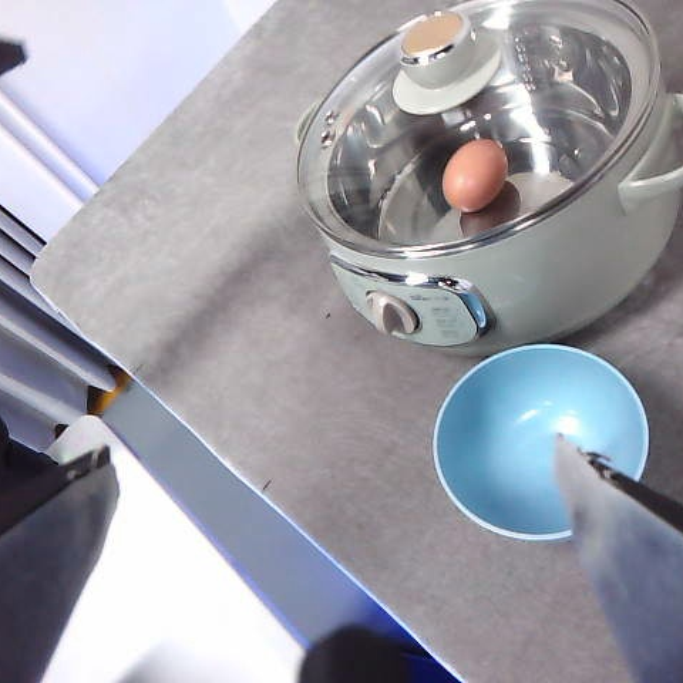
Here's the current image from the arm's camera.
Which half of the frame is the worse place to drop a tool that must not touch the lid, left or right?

right

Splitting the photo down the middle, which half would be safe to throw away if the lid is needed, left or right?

left

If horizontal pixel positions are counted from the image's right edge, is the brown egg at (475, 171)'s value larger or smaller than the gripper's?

smaller

